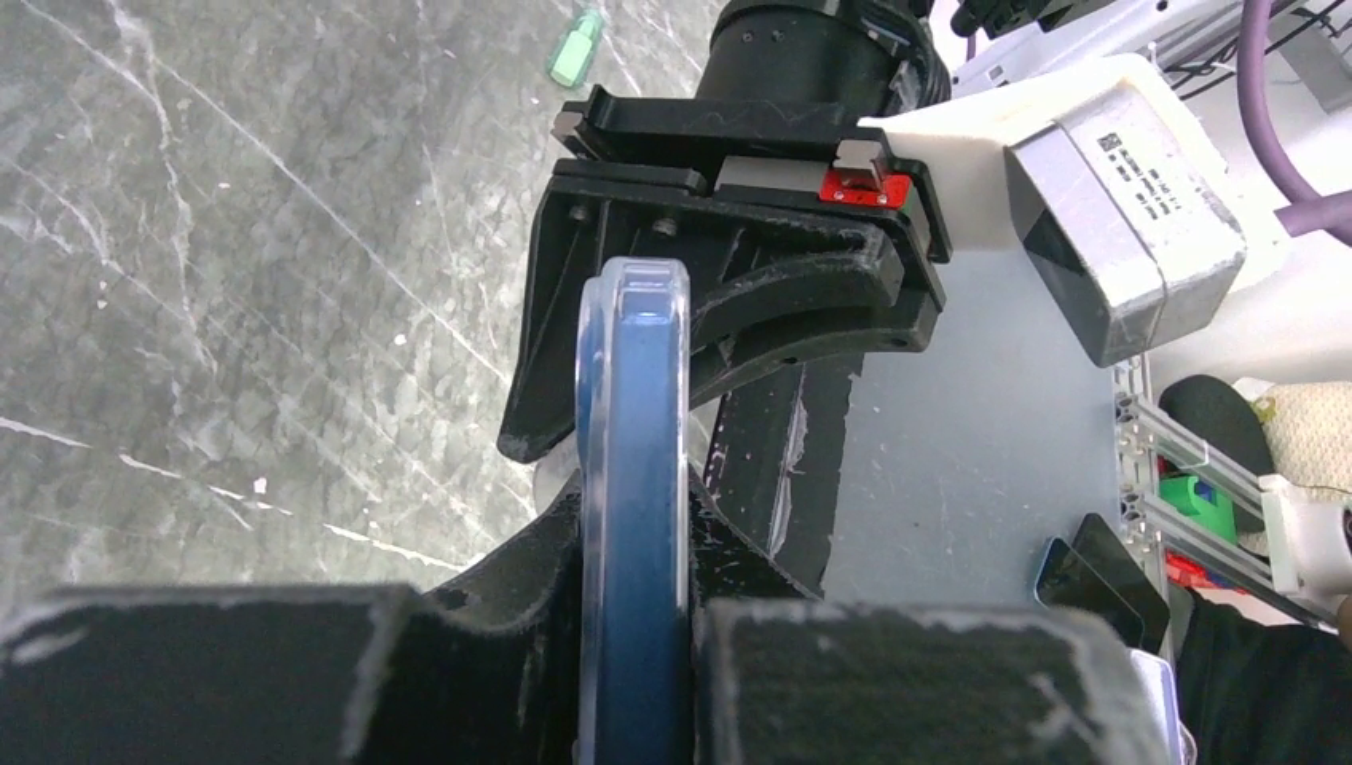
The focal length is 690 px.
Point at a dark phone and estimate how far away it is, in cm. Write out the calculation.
Pixel: (1096, 542)
Endpoints: (1082, 519), (1163, 638)
Size in pixels = sqrt((1163 - 1082)**2 + (638 - 519)**2) = 144 px
True size ~ 14.4 cm
Distance = focal length * true size / size in pixels = 690 * 14.4 / 144 = 69.0 cm
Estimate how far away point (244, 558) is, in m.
0.348
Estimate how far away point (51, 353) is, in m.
0.335
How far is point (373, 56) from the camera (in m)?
0.468
